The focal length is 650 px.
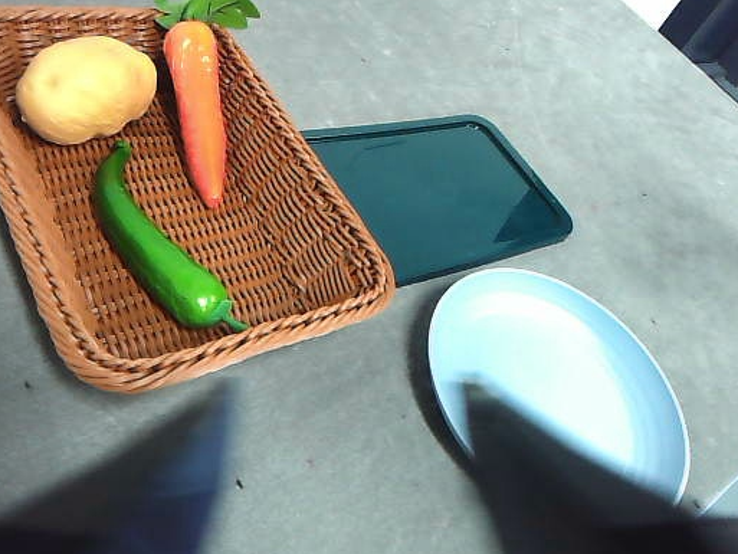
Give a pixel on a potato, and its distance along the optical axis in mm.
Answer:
(87,89), 411 mm

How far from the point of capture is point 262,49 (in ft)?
2.016

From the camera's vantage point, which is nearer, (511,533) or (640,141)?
(511,533)

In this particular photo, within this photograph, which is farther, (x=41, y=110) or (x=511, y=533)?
(x=41, y=110)

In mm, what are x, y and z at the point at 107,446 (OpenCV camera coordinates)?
(-138, 90, 344)

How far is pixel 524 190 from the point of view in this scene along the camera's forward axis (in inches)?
24.48

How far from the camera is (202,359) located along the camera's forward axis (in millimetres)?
322

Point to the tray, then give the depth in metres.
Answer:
(432, 193), 0.567 metres

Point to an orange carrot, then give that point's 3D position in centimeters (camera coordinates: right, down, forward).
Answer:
(197, 91), at (-12.2, -13.2, 46.0)

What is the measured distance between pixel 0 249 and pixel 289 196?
181mm

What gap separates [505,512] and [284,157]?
371 millimetres

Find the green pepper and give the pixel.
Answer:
(154, 246)

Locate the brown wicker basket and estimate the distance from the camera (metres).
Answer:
[341, 226], 0.419 metres

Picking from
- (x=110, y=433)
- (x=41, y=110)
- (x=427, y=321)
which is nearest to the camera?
(x=110, y=433)

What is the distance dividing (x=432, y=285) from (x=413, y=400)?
10.6cm

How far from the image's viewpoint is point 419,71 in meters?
0.697

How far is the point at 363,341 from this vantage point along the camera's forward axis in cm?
44.7

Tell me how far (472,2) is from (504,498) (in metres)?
0.851

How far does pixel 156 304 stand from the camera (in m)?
0.392

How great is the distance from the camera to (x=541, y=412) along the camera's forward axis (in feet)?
1.527

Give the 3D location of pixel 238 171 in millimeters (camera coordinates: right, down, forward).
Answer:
(-97, -78, 478)

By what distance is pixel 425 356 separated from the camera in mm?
460
